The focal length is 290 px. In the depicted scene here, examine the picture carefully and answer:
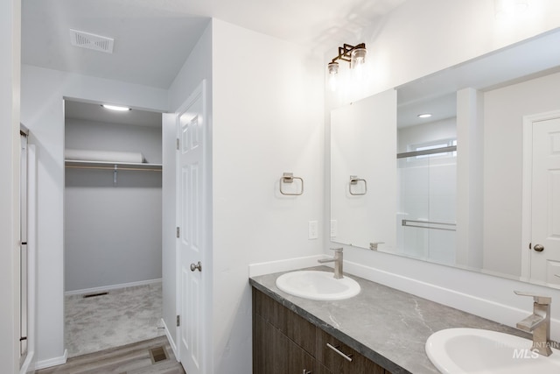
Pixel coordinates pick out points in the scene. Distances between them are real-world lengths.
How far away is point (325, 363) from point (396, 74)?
1493mm

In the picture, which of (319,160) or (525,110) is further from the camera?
(319,160)

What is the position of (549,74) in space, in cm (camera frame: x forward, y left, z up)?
(104, -99, 41)

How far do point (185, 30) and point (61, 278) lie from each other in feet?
7.46

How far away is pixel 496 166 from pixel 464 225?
29 centimetres

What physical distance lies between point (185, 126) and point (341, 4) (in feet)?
4.62

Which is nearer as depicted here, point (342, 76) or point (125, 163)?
point (342, 76)

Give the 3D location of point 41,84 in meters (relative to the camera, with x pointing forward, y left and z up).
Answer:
(2.37, 1.98, 0.85)

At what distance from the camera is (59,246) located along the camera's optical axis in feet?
8.02

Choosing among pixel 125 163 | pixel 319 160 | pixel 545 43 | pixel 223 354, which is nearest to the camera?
pixel 545 43

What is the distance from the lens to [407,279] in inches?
59.2

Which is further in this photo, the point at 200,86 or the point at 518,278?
the point at 200,86

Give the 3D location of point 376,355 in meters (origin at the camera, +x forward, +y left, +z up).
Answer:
(0.95, -0.32, -0.56)

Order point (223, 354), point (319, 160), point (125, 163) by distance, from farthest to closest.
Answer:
point (125, 163)
point (319, 160)
point (223, 354)

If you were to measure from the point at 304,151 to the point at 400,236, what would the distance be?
2.75ft

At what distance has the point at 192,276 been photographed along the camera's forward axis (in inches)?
83.2

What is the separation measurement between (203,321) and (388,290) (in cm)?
115

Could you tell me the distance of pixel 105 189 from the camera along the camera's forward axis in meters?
4.27

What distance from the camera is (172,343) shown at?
2645 millimetres

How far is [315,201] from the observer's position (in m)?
2.06

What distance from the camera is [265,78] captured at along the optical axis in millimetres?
1848

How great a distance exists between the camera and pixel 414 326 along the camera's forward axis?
1123 mm

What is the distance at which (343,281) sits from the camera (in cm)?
167
